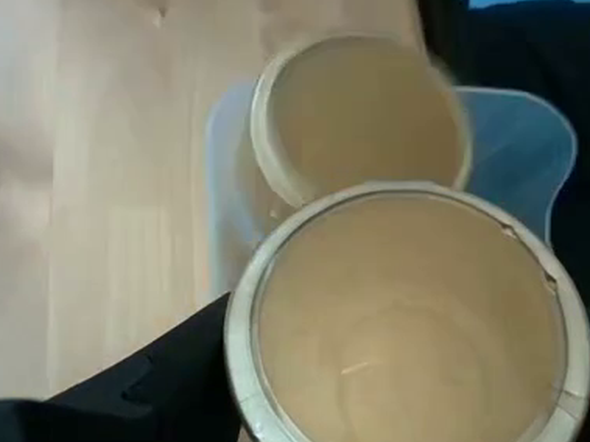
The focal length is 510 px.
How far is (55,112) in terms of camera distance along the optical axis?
0.740 ft

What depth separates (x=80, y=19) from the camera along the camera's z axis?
241 millimetres

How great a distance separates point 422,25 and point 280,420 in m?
0.274

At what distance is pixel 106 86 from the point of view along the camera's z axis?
0.234m

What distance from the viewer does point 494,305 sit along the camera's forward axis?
0.080 m

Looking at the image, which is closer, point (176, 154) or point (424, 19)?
point (176, 154)

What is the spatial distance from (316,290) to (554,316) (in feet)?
0.123

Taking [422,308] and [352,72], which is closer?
[422,308]

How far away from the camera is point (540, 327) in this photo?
74 millimetres

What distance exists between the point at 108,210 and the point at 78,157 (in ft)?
0.088

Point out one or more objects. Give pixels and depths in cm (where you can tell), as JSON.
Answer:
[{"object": "tan-lidded jar", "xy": [405, 347], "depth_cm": 8.1}, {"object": "lid", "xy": [237, 350], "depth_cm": 7.6}, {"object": "clear tray", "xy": [533, 117]}]

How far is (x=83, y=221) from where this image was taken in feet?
0.706

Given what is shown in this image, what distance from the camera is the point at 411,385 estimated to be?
0.078 m

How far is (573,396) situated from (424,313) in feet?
0.083

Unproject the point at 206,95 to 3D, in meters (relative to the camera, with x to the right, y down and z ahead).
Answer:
(-0.042, -0.059, 0.244)

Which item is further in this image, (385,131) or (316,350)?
(385,131)

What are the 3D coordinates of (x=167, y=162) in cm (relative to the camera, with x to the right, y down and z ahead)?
(-5.7, -2.6, 23.1)

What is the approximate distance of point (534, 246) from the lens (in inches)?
3.08
